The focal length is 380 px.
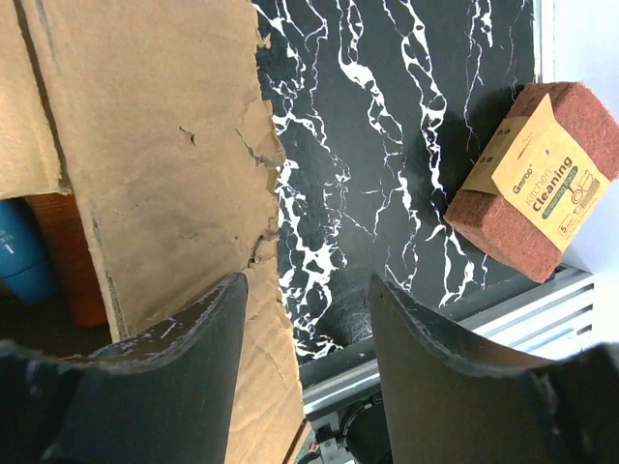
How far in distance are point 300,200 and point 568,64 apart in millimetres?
305

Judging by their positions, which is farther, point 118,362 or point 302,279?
point 302,279

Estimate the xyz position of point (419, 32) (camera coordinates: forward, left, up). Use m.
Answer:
(0.302, -0.085, 0.164)

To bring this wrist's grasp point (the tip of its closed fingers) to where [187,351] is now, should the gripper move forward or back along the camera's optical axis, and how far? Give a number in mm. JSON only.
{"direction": "back", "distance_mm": 69}

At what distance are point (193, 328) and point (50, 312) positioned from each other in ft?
0.644

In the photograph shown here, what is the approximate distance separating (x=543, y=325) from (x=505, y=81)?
28.4 centimetres

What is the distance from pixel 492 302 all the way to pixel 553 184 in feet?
0.504

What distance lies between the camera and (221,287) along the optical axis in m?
0.126

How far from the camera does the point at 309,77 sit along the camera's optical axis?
11.14 inches

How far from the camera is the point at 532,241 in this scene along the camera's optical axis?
32.3 centimetres

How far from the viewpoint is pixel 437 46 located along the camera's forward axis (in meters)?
0.310

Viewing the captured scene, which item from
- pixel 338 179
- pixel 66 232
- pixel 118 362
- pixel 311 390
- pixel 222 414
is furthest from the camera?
pixel 311 390

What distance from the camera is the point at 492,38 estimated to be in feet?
1.066

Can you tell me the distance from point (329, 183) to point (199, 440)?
0.242 metres

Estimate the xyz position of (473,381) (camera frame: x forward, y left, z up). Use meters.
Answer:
(0.056, -0.024, -0.022)

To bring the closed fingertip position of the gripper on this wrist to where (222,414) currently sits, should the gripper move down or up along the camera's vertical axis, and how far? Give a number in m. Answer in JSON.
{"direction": "down", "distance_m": 0.033}

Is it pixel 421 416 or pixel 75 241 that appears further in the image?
pixel 75 241

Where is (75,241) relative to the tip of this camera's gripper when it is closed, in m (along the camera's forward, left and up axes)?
(0.072, 0.138, 0.016)

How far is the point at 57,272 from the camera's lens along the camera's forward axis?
228 millimetres

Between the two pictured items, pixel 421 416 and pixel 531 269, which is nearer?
pixel 421 416

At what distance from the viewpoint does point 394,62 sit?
301mm

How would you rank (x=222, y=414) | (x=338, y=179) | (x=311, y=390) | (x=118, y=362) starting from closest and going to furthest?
(x=118, y=362) < (x=222, y=414) < (x=338, y=179) < (x=311, y=390)

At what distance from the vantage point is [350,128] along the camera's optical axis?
11.94 inches

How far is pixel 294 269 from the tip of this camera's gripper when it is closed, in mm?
170

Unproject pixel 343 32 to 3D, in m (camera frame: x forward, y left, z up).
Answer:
(0.283, -0.023, 0.153)

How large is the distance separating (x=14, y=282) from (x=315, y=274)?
0.207m

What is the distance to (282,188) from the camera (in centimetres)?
29.8
